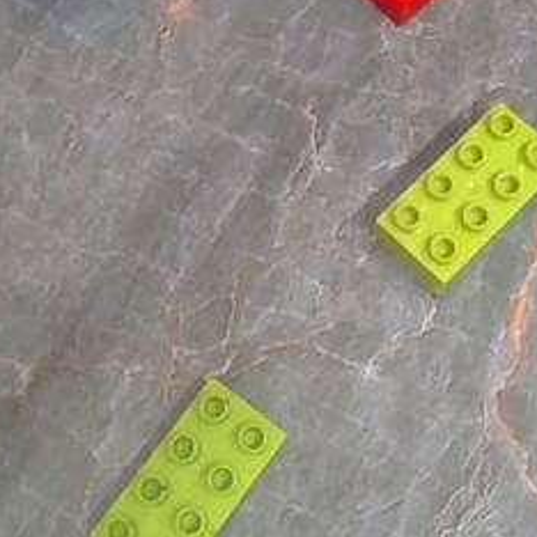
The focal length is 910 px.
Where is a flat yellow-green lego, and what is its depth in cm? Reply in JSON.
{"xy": [189, 487], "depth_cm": 28.9}
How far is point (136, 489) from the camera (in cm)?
28.7
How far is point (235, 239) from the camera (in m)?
0.329
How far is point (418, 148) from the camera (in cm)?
33.7
